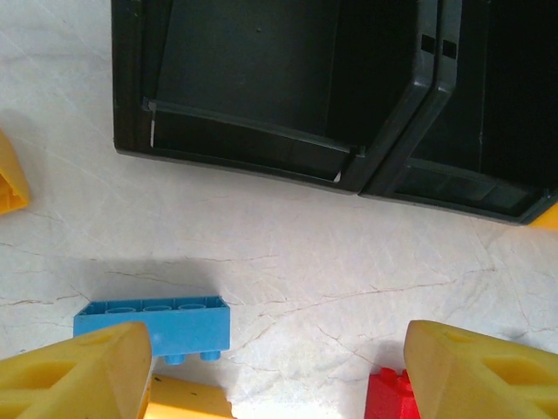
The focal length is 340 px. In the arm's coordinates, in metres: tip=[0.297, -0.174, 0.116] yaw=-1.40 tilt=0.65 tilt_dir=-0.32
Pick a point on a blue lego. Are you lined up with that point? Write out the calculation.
Blue lego: at (190, 325)
Where the gripper would land if it went straight down: (224, 302)
Error right in the picture ≈ -0.016 m
Error up in the picture ≈ -0.007 m
Picture right, in the arm's axes = (cos(yaw), sin(yaw)) = (cos(-1.40), sin(-1.40)) = (0.170, -0.985)
Picture up, in the arm's axes = (-sin(yaw), cos(yaw)) = (0.985, 0.170)
Move = error right × picture right + error up × picture up = -0.016 × (0.170, -0.985) + (-0.007) × (0.985, 0.170) = (-0.010, 0.015) m
New position = tip + move = (0.297, -0.174) + (-0.010, 0.015) = (0.287, -0.159) m
Distance to move = √((-0.010)² + 0.015²) = 0.018 m
Lined up (within 0.02 m)? 0.018 < 0.02, so yes
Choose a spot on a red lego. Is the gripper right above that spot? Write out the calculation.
Red lego: at (390, 397)
Where the gripper would land if it went straight down: (224, 302)
Error right in the picture ≈ 0.093 m
Error up in the picture ≈ -0.057 m
Picture right, in the arm's axes = (cos(yaw), sin(yaw)) = (cos(-1.40), sin(-1.40)) = (0.170, -0.985)
Picture up, in the arm's axes = (-sin(yaw), cos(yaw)) = (0.985, 0.170)
Move = error right × picture right + error up × picture up = 0.093 × (0.170, -0.985) + (-0.057) × (0.985, 0.170) = (-0.040, -0.101) m
New position = tip + move = (0.297, -0.174) + (-0.040, -0.101) = (0.257, -0.275) m
Distance to move = √((-0.040)² + (-0.101)²) = 0.109 m
Lined up (within 0.02 m)? 0.109 ≥ 0.02, so no
